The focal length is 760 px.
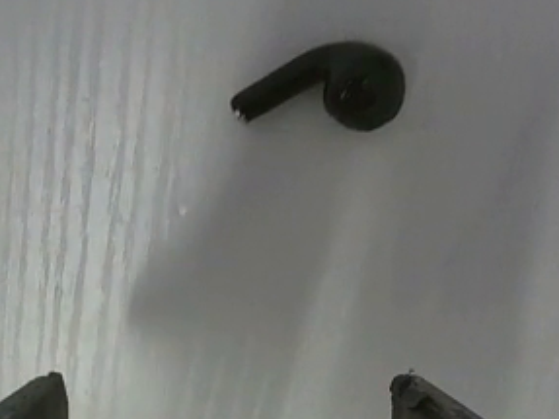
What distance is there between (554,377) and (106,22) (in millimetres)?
119

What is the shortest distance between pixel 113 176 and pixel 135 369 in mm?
45

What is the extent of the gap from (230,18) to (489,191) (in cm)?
6.2

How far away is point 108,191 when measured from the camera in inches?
6.40

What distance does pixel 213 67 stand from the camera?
0.510ft

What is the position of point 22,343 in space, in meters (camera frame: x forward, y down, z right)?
(0.173, 0.031, -0.060)

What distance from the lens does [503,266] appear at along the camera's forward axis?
0.159 metres

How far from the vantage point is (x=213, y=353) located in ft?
0.555

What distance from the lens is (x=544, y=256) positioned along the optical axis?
0.158 metres

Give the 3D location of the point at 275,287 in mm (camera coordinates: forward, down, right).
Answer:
(164, 17, -1)

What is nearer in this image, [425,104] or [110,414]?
[425,104]

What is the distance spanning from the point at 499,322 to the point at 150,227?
0.253 feet

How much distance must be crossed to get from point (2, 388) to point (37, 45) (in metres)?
0.080

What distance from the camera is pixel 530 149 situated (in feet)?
0.504

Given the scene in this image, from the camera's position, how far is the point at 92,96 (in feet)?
0.521

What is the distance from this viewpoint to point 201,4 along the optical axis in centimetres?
15.3

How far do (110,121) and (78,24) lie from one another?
0.020m

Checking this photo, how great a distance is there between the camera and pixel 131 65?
0.157 metres

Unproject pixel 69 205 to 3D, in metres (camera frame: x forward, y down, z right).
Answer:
(0.164, -0.001, -0.046)
